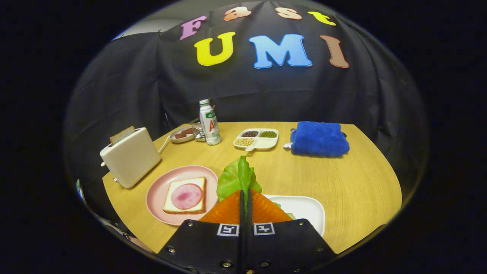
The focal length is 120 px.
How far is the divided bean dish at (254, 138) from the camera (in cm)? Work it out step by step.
Actual size ≈ 16.0 cm
Edge pixels: (234, 139), (277, 139)
Size in pixels = 277 - 234 = 43 px
Depth = focal length × actual size / size in pixels = 120 × 16.0 / 43 = 44.7 cm
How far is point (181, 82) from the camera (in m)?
0.71
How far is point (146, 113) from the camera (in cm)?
70.8
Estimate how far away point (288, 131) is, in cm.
51.4
